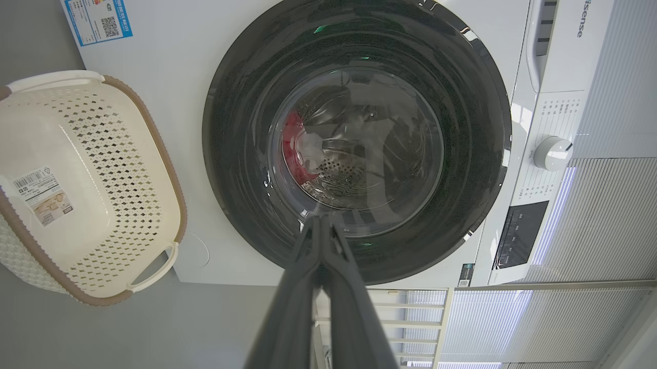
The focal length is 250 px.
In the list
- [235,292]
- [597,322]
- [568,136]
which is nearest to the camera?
[568,136]

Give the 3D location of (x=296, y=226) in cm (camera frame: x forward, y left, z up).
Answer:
(45.5, 5.7, -8.8)

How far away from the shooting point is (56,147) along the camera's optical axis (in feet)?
1.185

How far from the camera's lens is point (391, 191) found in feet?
1.439

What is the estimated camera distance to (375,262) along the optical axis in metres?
0.441

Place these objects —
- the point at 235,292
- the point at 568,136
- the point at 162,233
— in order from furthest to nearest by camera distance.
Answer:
the point at 235,292 → the point at 162,233 → the point at 568,136

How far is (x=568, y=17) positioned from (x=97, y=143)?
0.684 meters

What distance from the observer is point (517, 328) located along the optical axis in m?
1.431

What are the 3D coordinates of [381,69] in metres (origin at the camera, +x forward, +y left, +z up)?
(0.340, -0.072, 0.147)

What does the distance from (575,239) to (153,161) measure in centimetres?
171.4

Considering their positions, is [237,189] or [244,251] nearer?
[237,189]

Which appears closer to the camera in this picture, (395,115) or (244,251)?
(395,115)

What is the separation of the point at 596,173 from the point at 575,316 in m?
0.919

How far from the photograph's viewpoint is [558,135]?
346 millimetres

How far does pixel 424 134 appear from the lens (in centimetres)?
38.3

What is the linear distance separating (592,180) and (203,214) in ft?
4.967

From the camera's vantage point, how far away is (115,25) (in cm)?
34.4

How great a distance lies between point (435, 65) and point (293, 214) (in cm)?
32.5

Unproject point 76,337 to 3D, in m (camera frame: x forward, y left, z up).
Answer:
(0.369, 0.399, -0.254)

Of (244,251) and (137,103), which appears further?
(244,251)

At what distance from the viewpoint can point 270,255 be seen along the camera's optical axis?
0.446 m

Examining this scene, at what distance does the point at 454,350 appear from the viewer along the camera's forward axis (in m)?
1.531

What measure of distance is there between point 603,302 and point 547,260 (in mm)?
507
